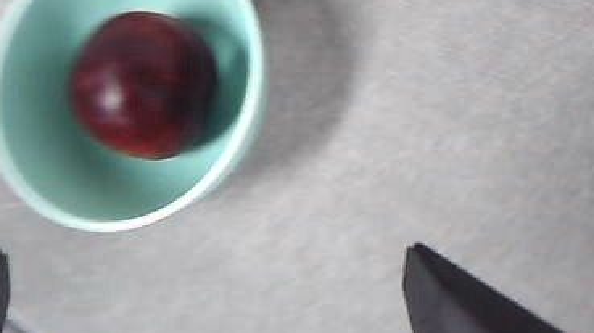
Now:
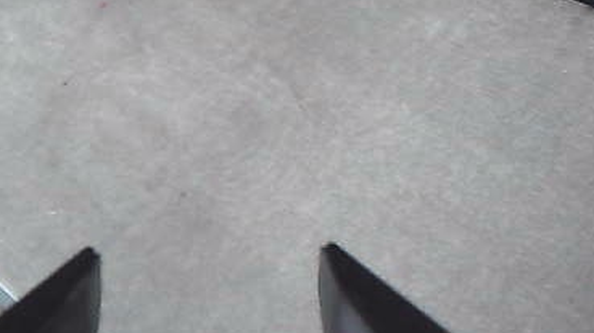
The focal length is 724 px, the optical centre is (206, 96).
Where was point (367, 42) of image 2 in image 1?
[317, 3]
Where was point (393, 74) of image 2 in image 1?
[345, 38]
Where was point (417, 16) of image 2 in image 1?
out of view
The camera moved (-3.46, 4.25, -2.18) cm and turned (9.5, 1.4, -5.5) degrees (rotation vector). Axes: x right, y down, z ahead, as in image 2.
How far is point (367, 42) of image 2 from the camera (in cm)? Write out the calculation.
In image 1: (317, 3)
Lens distortion: small
With the camera's turn undone = (317, 3) rotated by (-9.5, -1.4, 5.5) degrees = (301, 134)
Shift in y = 134 - 42 = 92 px
Pixels from centre = 134 - 96 = 38 px
Depth = (focal length * move down - pixels from centre * move ahead) / shift = (724 * 4.25 - 38 * (-2.18)) / 92 = (3077 - (-82.84)) / 92 = 3159.84 / 92 = 34.3 cm
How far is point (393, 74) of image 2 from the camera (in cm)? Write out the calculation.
In image 1: (345, 38)
Lens distortion: small
With the camera's turn undone = (345, 38) rotated by (-9.5, -1.4, 5.5) degrees = (326, 171)
Shift in y = 171 - 74 = 97 px
Pixels from centre = 171 - 96 = 75 px
Depth = (focal length * move down - pixels from centre * move ahead) / shift = (724 * 4.25 - 75 * (-2.18)) / 97 = (3077 - (-163.5)) / 97 = 3240.5 / 97 = 33.4 cm
